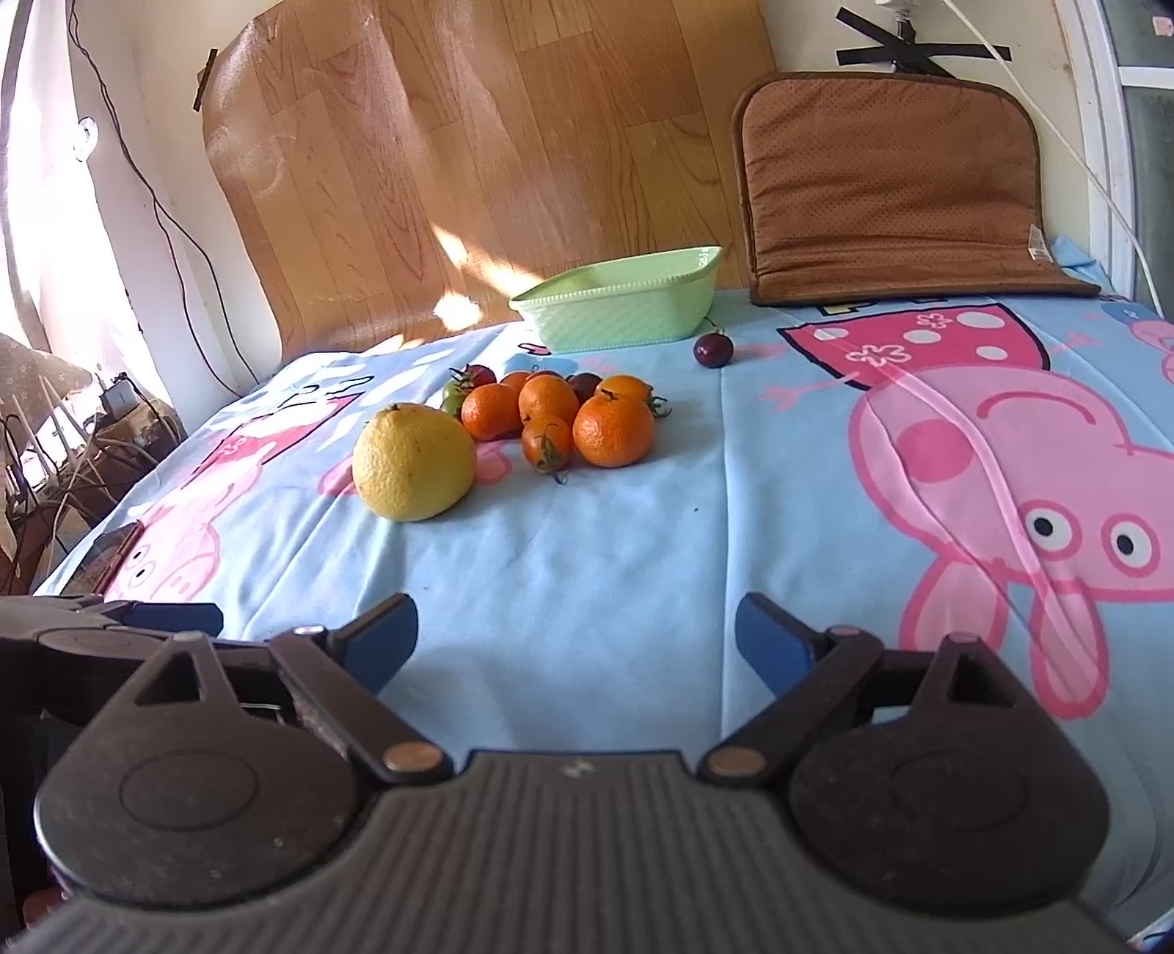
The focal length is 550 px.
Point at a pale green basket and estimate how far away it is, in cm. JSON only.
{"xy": [642, 299], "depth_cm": 39.5}
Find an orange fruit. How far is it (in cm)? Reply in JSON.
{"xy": [613, 428], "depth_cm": 26.1}
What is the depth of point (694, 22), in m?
0.40
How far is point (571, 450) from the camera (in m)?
0.28
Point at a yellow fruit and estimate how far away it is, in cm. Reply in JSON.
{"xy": [413, 465], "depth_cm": 25.6}
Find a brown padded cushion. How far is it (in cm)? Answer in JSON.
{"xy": [878, 183], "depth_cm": 45.1}
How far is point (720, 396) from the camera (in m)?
0.31
